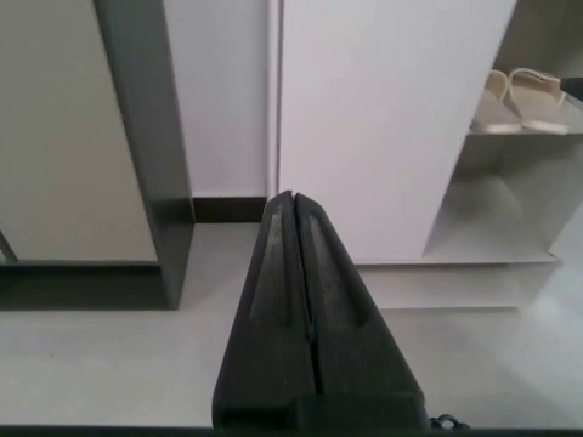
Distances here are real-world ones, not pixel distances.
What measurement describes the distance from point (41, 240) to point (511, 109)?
708 mm

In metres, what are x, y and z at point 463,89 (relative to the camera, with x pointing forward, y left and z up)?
(0.463, -0.192, 0.145)

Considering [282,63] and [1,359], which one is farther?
[1,359]

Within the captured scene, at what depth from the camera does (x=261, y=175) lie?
829mm

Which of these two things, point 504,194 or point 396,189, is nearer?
point 396,189

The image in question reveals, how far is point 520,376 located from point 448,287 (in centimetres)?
17.3

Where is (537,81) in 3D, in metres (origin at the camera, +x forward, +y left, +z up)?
(0.616, -0.363, 0.202)

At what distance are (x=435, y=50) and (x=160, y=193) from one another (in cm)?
41.2

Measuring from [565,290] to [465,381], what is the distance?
0.300 meters

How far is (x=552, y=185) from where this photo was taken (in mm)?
658

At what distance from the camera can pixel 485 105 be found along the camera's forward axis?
58.3cm

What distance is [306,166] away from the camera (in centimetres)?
51.2

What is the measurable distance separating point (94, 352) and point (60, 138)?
1.193 feet

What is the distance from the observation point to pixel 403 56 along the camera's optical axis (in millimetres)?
432

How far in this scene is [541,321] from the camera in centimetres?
73.0

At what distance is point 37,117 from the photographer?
441 mm

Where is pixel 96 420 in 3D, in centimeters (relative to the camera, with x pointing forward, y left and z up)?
(55.0, 28.3, -29.4)

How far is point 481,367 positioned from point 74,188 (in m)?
0.672

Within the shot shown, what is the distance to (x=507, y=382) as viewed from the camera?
640mm

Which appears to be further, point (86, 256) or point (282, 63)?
point (86, 256)

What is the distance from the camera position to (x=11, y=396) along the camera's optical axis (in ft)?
1.857
